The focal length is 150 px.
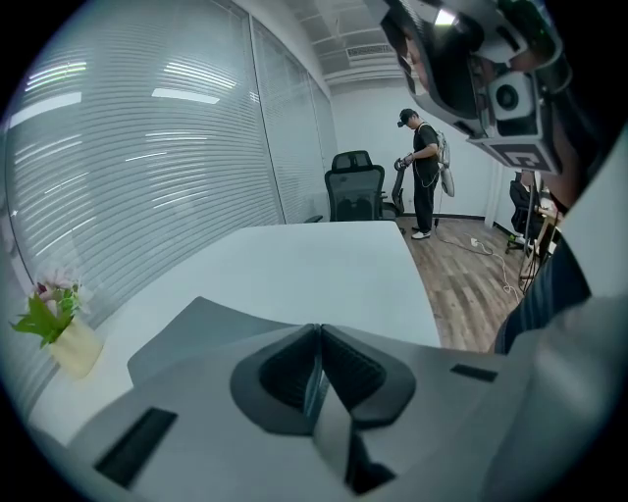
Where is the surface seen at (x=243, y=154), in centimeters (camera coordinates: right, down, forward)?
(-33.4, -46.1, 58.1)

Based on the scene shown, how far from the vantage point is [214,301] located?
0.20 meters

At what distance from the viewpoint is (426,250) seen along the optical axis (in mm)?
1543

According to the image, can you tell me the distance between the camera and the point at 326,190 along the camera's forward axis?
1.72m

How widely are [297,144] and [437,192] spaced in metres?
2.75

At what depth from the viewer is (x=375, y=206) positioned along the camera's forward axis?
1142mm

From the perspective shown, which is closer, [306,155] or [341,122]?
[306,155]

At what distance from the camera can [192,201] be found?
1.317ft

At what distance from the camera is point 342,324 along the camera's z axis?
0.14m

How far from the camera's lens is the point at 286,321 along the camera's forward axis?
0.16 m

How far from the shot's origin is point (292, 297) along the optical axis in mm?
191

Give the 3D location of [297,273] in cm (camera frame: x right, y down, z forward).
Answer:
(-2.8, 3.5, 24.0)

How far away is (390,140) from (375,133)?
11.01 inches

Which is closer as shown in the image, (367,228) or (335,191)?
(367,228)

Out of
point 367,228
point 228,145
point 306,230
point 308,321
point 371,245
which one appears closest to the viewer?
point 308,321

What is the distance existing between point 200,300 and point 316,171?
1535mm

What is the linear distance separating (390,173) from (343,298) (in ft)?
9.38

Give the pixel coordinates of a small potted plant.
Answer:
[58,328]
